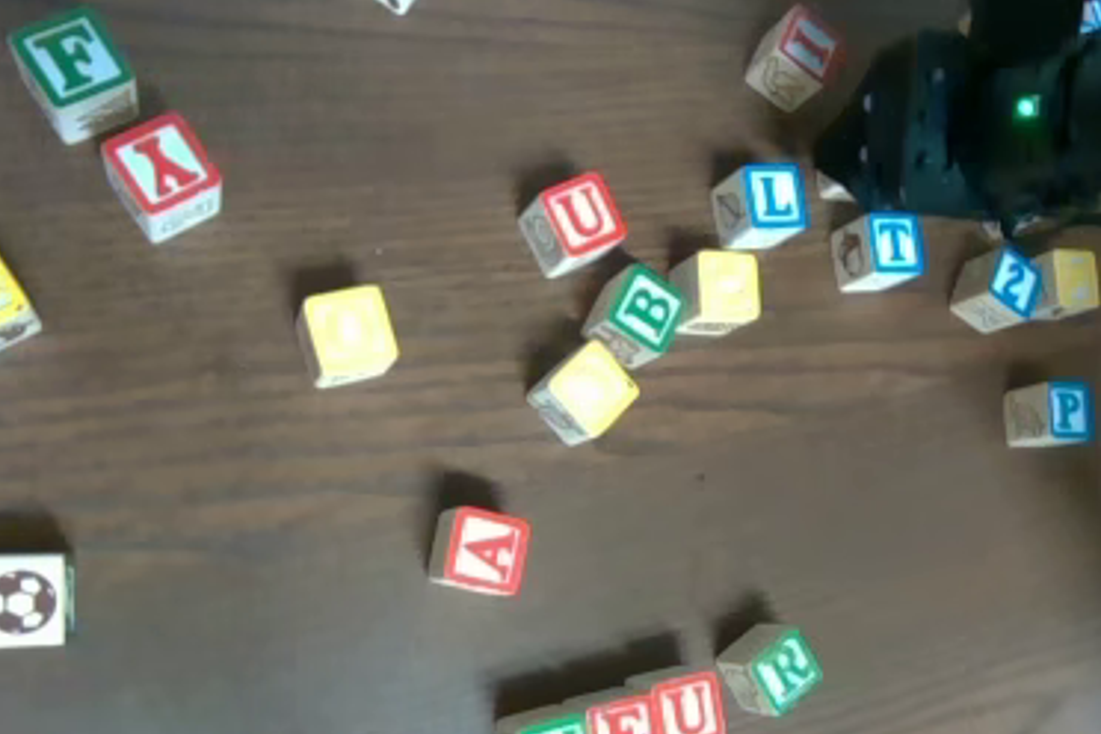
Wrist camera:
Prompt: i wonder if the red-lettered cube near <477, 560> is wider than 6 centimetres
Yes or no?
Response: no

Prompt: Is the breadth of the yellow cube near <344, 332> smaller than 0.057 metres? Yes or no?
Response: yes

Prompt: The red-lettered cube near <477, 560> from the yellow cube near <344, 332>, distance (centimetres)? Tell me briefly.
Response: Going straight from the red-lettered cube near <477, 560> to the yellow cube near <344, 332> covers 9.9 centimetres.

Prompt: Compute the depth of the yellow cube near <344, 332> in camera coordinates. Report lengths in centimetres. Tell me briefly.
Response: The yellow cube near <344, 332> is at a depth of 35.9 centimetres.

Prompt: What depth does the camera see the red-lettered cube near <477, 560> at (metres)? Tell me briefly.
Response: In camera coordinates, the red-lettered cube near <477, 560> has a depth of 0.373 metres.

